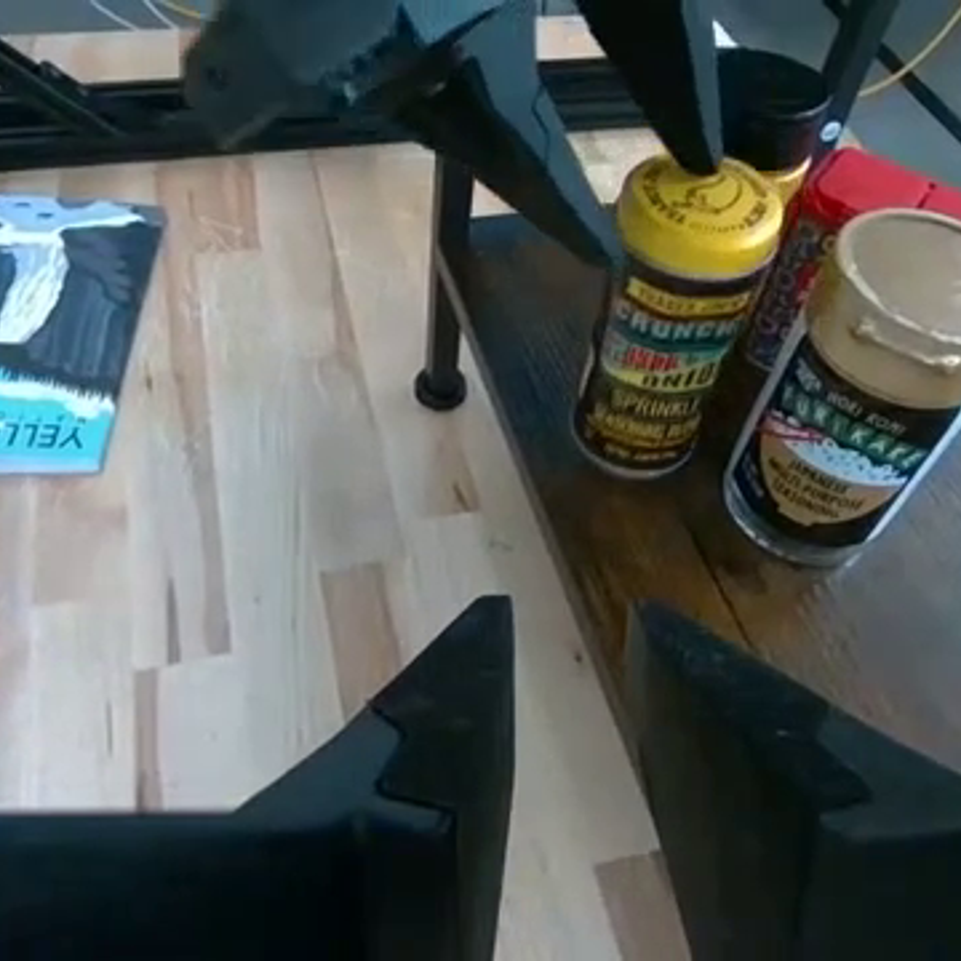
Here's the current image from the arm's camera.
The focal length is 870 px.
Would the test x < width / 2 evaluate to true for the black lid? No
Would you need to add to the tan-lidded jar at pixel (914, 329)'s x-coordinate to reach the centre's x? No
If the items were numbered upward starting from the bottom of the picture, which of the black lid or the tan-lidded jar gets the larger number? The black lid
